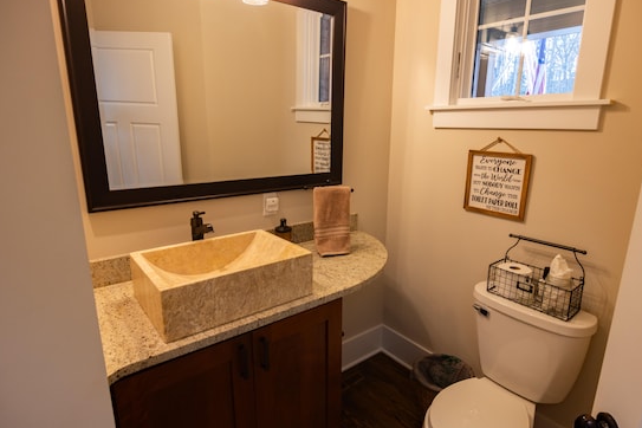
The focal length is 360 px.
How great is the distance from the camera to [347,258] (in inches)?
61.0

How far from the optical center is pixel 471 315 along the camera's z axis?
1780 mm

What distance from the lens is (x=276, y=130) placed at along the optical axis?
1.64 m

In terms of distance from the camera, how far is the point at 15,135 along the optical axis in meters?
0.45

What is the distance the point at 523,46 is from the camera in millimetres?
1502

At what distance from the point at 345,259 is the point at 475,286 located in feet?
1.97

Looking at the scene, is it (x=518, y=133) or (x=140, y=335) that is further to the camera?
(x=518, y=133)

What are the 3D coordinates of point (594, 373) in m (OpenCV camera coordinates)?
(1.09, 0.63, 1.36)

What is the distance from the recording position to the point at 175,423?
1.01 m

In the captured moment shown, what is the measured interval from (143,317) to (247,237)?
1.57 ft

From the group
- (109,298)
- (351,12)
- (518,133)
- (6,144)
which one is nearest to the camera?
(6,144)

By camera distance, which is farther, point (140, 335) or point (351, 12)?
point (351, 12)

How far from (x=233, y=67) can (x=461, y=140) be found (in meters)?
1.09

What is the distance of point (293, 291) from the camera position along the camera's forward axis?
1158 millimetres

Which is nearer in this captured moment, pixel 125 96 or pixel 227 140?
pixel 125 96

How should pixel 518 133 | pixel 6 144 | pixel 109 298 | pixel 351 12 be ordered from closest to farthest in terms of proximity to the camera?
pixel 6 144 → pixel 109 298 → pixel 518 133 → pixel 351 12

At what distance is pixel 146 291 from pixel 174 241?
1.34 feet

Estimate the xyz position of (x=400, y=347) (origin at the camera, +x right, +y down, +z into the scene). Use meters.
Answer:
(0.50, 0.84, 2.21)

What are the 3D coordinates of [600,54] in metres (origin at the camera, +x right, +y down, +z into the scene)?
(0.99, -0.56, 1.22)

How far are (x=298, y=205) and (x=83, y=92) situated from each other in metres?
0.94

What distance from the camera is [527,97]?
4.85ft

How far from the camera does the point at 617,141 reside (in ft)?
4.00

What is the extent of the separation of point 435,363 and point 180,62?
189cm
